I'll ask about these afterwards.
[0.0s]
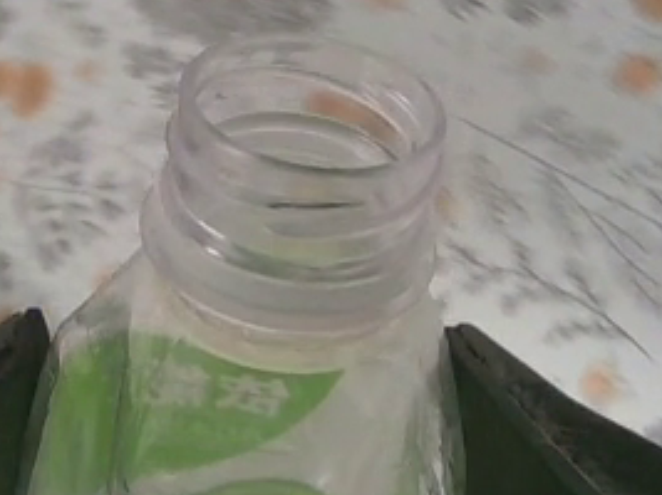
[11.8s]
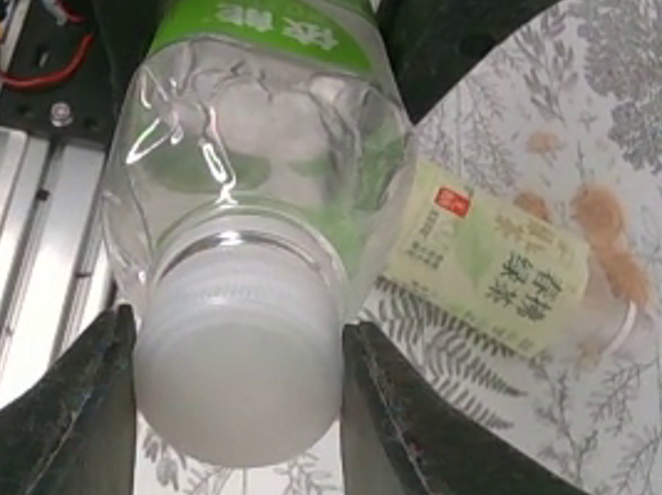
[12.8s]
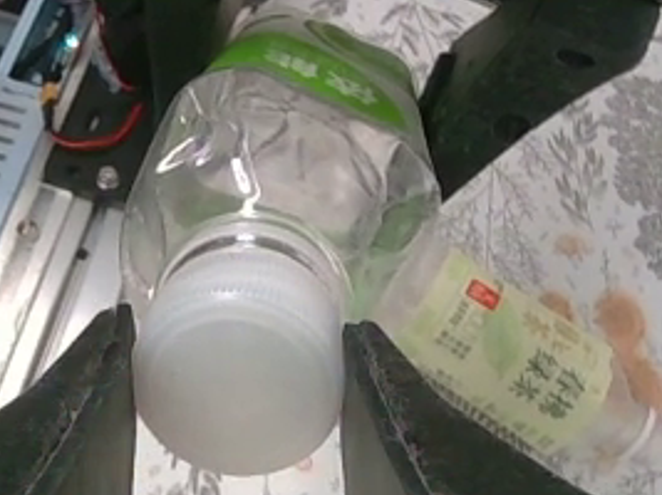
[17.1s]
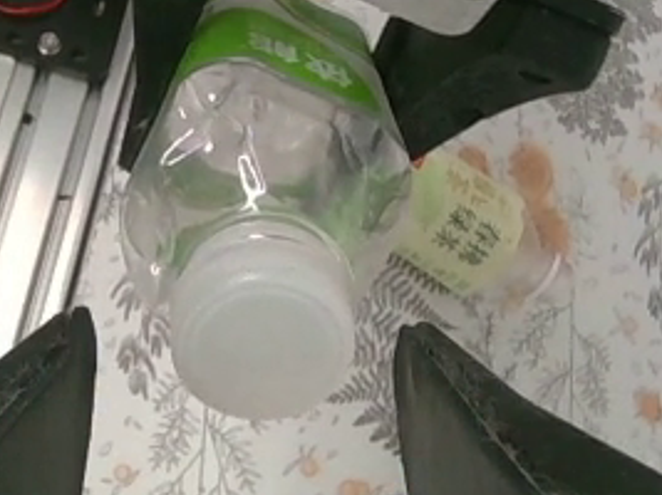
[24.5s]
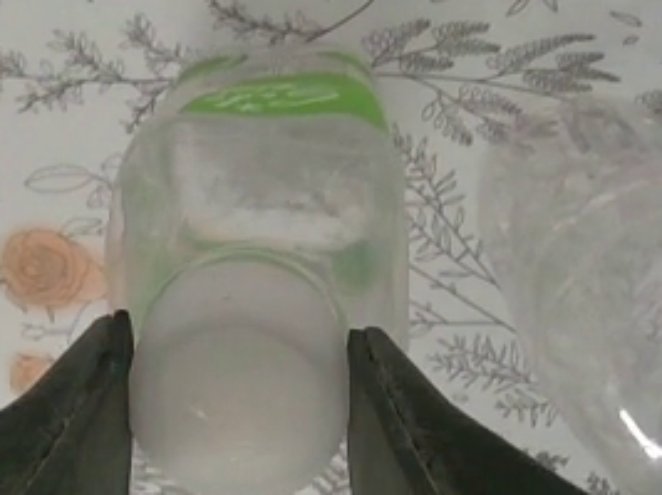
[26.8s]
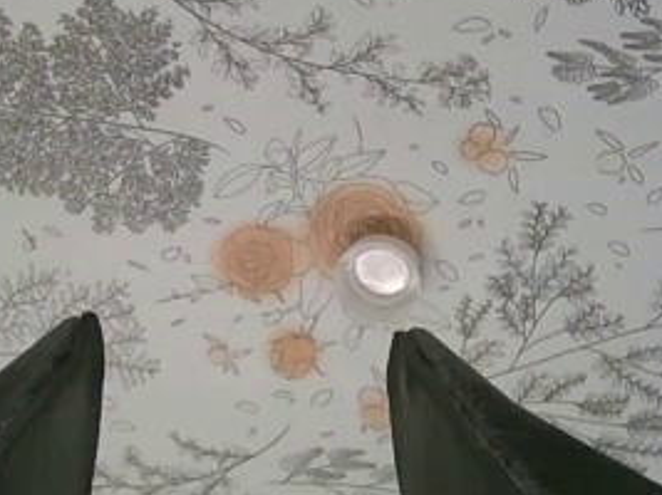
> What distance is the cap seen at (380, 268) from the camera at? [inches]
13.6 inches
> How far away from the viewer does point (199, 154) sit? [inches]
13.7 inches
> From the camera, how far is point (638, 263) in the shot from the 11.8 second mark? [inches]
21.6 inches
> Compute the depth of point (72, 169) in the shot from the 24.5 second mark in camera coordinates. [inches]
11.5 inches
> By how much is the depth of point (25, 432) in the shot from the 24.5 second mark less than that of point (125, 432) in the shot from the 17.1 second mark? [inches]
15.4 inches
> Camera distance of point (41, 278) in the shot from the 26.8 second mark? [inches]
15.0 inches
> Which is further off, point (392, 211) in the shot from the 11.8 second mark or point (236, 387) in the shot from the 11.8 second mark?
point (392, 211) in the shot from the 11.8 second mark
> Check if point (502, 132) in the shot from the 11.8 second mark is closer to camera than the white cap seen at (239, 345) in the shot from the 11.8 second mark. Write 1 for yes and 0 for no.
0
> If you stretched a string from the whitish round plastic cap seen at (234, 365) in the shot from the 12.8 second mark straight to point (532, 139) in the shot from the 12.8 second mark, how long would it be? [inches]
19.8 inches
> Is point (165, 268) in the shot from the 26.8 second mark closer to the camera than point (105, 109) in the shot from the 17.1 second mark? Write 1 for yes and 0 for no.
1
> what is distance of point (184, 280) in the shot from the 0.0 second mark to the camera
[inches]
5.0 inches
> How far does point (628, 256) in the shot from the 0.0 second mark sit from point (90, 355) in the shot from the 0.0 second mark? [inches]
12.9 inches
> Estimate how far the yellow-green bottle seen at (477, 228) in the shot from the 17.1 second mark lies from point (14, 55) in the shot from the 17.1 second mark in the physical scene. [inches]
10.6 inches
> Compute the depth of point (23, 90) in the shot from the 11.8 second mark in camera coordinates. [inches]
19.8 inches
